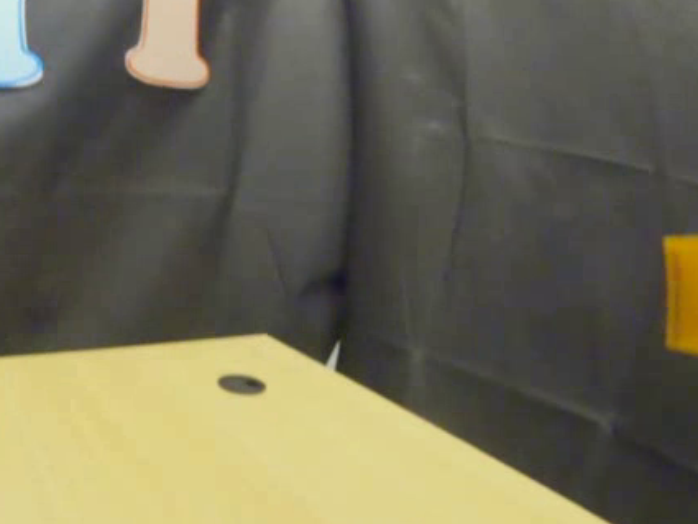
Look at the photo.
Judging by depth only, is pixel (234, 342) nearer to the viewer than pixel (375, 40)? yes
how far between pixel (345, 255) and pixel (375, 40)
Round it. 54 cm
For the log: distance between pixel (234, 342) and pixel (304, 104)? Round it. 58 cm
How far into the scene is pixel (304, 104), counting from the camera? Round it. 106 cm
